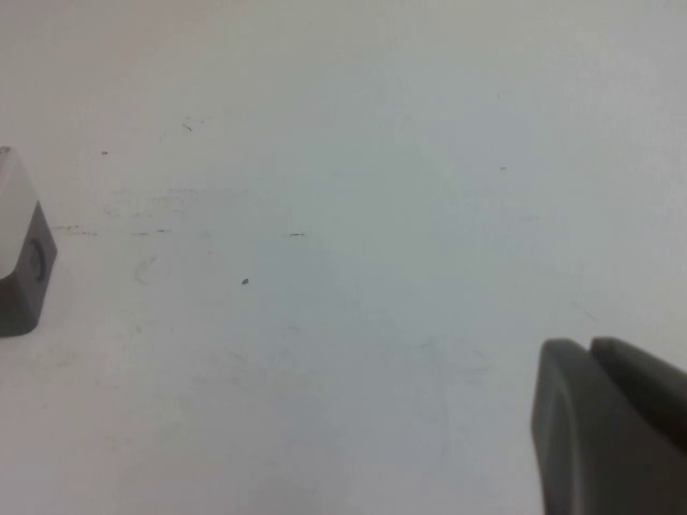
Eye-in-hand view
Report the depth value at the spot at [564, 358]. [inches] Roughly is fine.
Answer:
4
I'd like the distance from the camera to the spot at [361, 405]. [inches] Roughly is fine.
Answer:
11
i need the depth for the spot at [26, 479]
[inches] Roughly is fine.
Answer:
10
How far from the camera would you say the spot at [643, 182] is, in inches? Roughly is fine.
Answer:
15
How much distance separates the camera from the spot at [82, 484], in inches? Roughly is fine.
Answer:
10
